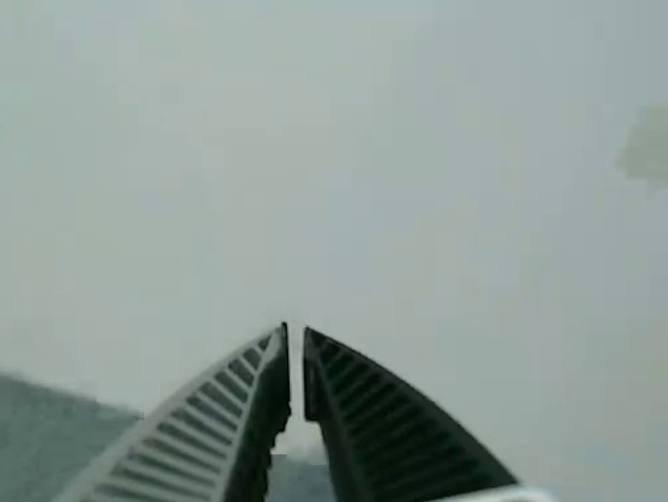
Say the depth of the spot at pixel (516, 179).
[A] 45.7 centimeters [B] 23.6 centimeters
A
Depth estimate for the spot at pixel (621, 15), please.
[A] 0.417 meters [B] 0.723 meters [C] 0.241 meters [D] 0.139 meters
A
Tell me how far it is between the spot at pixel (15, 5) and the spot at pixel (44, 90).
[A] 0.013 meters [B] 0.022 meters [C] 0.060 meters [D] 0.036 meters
C
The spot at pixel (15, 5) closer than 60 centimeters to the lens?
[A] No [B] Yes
B
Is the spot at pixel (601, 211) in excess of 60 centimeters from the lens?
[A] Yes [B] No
B
